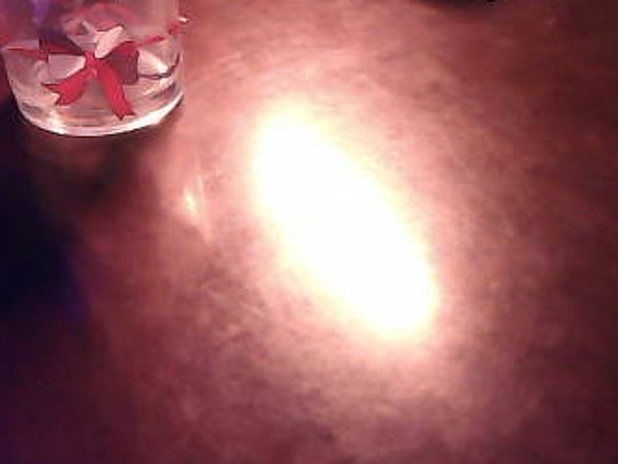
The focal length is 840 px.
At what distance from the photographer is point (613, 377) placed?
0.253m

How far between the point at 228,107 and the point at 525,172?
0.133m

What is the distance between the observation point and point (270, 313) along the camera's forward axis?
0.902 ft

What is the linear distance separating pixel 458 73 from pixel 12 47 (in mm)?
197

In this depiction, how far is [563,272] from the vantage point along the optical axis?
28.9cm

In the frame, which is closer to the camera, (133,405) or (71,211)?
(133,405)

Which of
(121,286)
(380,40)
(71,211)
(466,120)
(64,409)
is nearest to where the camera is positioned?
(64,409)

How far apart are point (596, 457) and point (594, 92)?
20.2 centimetres

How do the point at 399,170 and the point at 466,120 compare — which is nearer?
the point at 399,170

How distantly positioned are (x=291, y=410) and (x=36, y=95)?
18.4 centimetres

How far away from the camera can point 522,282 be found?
0.285 meters

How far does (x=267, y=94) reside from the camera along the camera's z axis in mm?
385

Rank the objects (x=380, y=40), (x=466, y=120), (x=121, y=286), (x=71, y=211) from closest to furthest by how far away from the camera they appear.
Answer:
(x=121, y=286) < (x=71, y=211) < (x=466, y=120) < (x=380, y=40)

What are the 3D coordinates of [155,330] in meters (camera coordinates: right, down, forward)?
(-0.049, 0.031, 0.269)

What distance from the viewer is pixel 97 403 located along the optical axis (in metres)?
0.248

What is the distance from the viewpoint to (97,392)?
9.87 inches

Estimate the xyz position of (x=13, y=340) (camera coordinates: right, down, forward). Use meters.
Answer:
(-0.093, 0.034, 0.267)

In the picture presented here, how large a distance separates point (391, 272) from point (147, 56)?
0.461 feet

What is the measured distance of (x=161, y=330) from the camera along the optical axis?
0.269 meters

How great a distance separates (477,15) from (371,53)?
0.071 metres

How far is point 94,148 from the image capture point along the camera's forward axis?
0.351 metres

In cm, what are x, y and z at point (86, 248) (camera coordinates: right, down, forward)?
(-7.9, 0.6, 30.1)

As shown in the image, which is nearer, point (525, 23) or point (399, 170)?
point (399, 170)
